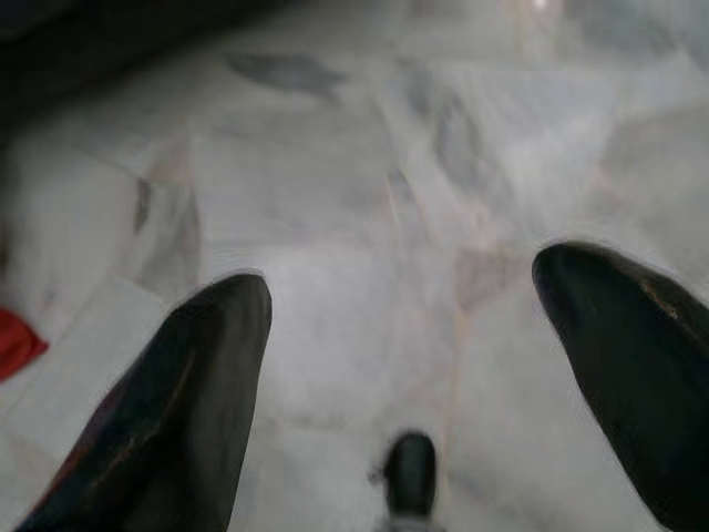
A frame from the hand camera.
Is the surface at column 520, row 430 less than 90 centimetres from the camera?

Yep.

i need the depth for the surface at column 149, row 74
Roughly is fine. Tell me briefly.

Maybe 83 centimetres.

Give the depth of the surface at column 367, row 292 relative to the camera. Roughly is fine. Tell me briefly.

Maybe 68 centimetres.

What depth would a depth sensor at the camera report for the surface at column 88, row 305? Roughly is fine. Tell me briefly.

Around 78 centimetres.

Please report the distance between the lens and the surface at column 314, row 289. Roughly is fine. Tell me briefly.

Looks like 69 centimetres.

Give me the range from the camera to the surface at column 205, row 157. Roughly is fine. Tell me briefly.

Depth: 79 centimetres.

